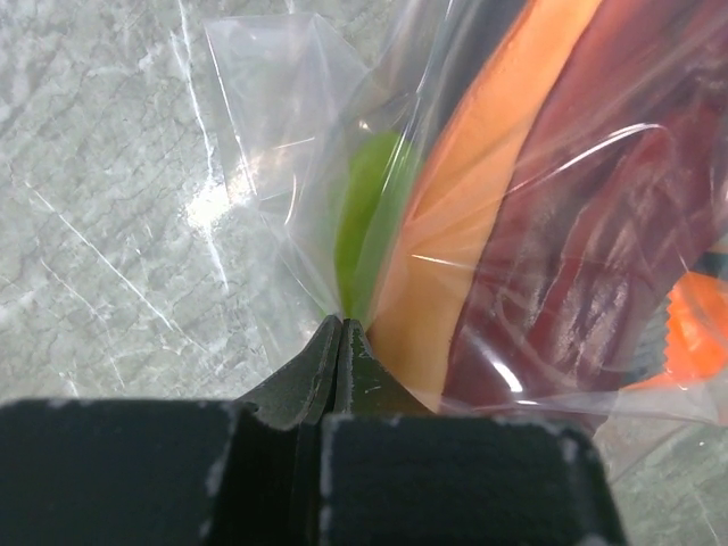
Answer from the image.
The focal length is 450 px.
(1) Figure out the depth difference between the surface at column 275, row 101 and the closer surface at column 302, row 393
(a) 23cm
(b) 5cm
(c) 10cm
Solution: (c) 10cm
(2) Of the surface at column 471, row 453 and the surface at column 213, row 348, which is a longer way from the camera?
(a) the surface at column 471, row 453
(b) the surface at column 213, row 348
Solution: (b) the surface at column 213, row 348
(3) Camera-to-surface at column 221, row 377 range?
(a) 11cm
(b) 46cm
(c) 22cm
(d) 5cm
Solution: (c) 22cm
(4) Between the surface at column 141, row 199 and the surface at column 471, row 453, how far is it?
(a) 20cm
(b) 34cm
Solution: (a) 20cm
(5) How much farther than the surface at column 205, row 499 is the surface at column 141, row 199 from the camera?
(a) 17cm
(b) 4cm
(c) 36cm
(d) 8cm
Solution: (a) 17cm
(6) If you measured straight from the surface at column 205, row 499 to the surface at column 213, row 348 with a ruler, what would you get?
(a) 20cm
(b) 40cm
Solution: (a) 20cm
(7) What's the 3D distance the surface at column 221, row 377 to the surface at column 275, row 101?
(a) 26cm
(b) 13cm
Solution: (b) 13cm
